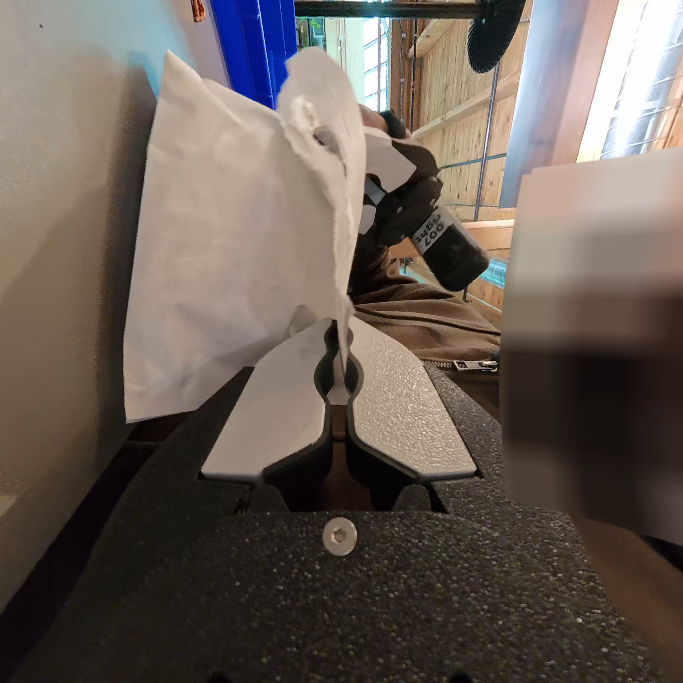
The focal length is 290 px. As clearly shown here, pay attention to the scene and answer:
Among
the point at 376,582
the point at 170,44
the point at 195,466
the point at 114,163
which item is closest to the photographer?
the point at 376,582

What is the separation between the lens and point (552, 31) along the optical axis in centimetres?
164.7

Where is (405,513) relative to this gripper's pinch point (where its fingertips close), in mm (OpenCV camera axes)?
(13, 42, -91)

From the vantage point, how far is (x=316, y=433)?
2.85 inches

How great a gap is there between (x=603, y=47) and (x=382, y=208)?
2.693m

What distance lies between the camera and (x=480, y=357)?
0.275m

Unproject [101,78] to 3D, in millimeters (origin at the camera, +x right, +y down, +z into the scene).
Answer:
(-93, -101, 110)

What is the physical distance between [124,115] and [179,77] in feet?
0.113

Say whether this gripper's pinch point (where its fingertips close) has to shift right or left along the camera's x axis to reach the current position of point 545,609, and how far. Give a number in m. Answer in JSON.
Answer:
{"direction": "right", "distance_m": 0.030}

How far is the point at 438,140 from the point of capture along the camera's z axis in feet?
16.187

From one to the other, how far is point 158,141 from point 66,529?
0.492 ft

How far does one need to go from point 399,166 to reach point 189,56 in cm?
18.3

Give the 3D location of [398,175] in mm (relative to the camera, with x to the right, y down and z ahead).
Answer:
(44, -129, 223)

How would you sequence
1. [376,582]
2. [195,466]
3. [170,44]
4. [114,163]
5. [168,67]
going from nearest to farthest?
1. [376,582]
2. [195,466]
3. [114,163]
4. [168,67]
5. [170,44]

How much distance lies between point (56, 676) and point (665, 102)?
2.331m

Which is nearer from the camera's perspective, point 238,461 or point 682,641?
point 238,461

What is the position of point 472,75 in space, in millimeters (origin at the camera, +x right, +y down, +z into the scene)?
(1746, -3552, 3828)

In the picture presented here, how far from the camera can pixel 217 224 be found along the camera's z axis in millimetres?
124

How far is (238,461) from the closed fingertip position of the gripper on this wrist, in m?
0.090

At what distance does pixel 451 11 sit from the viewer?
125.1 cm

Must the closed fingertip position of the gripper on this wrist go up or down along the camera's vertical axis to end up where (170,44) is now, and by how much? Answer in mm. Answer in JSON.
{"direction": "up", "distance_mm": 184}

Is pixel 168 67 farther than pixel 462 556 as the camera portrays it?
Yes

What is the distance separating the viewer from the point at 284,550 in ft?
0.157

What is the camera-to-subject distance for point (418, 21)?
479.4 cm

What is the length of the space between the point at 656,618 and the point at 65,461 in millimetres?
242

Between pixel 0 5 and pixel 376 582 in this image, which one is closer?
pixel 376 582

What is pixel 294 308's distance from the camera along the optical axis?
0.409ft
